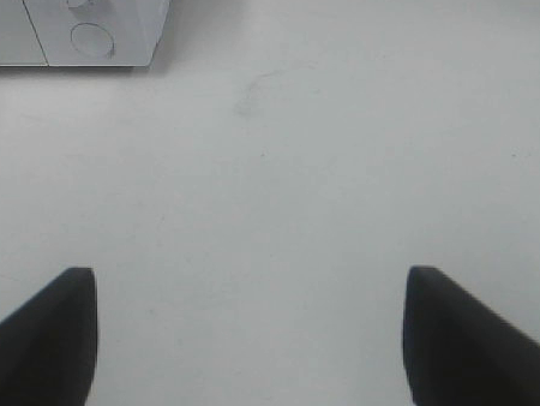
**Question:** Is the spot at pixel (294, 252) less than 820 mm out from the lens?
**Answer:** Yep.

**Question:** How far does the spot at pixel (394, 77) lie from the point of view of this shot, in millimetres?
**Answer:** In camera coordinates, the spot at pixel (394, 77) has a depth of 527 mm.

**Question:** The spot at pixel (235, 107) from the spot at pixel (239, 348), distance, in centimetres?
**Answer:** Going straight from the spot at pixel (235, 107) to the spot at pixel (239, 348) covers 21.5 cm.

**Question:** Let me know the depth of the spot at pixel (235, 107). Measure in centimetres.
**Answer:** In this image, the depth of the spot at pixel (235, 107) is roughly 50.8 cm.

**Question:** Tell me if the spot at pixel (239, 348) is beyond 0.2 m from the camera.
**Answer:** Yep.

